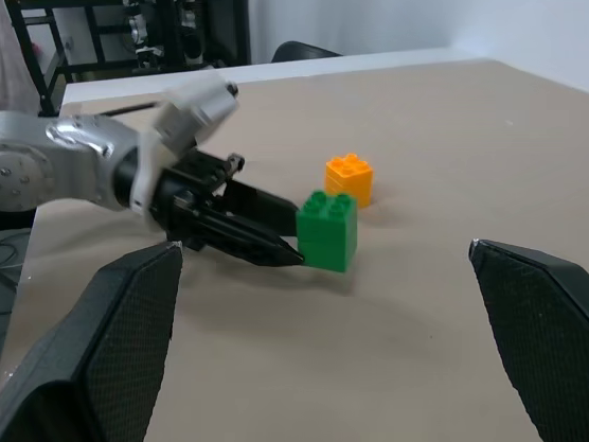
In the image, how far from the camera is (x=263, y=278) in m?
0.291

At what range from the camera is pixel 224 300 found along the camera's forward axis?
27.3 centimetres

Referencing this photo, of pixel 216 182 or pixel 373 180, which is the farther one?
pixel 373 180

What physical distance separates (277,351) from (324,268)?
0.220 feet

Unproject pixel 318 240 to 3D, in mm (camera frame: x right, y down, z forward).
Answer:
(16, 12, 273)

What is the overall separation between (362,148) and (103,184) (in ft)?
0.935

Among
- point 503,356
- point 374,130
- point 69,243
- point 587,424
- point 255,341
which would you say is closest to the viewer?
point 587,424

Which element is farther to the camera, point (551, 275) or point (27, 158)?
point (27, 158)

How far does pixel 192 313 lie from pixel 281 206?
9.6cm

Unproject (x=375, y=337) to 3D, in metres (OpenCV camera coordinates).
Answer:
(0.048, 0.069, 0.250)

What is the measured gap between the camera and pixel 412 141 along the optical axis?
488mm

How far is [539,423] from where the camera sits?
7.7 cm

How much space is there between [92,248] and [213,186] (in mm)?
117

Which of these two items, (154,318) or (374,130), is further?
(374,130)

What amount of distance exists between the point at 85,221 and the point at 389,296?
0.831 ft

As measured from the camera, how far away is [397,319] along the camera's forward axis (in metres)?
0.262

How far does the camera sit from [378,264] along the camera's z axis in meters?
0.304

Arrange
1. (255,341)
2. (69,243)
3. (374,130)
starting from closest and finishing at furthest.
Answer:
(255,341), (69,243), (374,130)

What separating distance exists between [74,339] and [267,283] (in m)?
0.228

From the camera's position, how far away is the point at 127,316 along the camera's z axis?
0.069 m

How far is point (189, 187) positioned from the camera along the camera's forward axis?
0.267 m

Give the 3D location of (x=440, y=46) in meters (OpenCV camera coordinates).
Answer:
(0.322, -0.386, 0.915)

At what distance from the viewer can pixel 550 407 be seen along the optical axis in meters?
0.074
